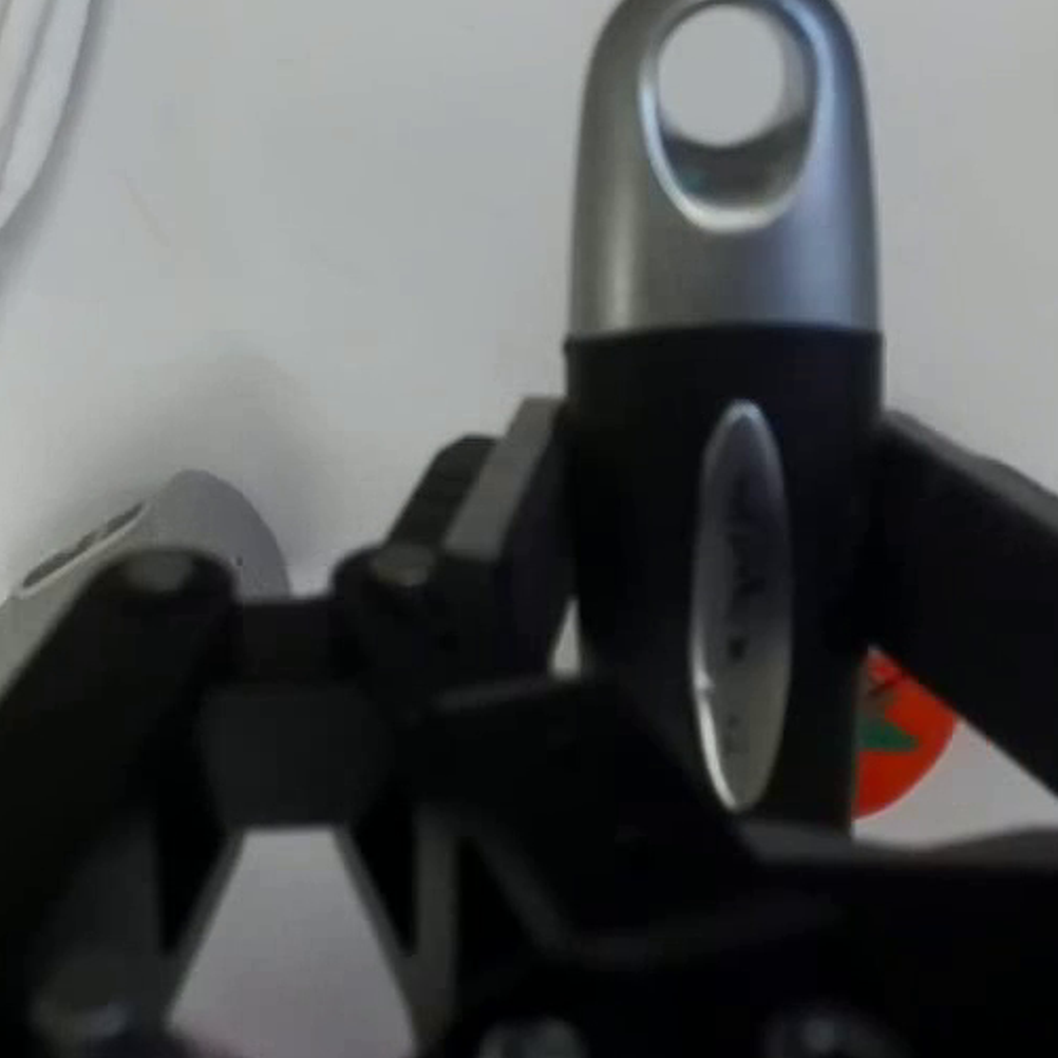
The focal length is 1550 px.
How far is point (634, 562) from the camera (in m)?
0.15
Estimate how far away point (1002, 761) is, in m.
0.35
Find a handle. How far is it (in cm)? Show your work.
Position in the image: (725, 256)
Endpoints: (567, 379), (880, 390)
Apparent span = sqrt((880 - 567)^2 + (390 - 379)^2) = 313 px
True span ≈ 3.1 cm
Distance = focal length * true span / apparent span = 1550 * 3.1 / 313 = 15.4 cm
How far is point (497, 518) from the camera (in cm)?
14.0
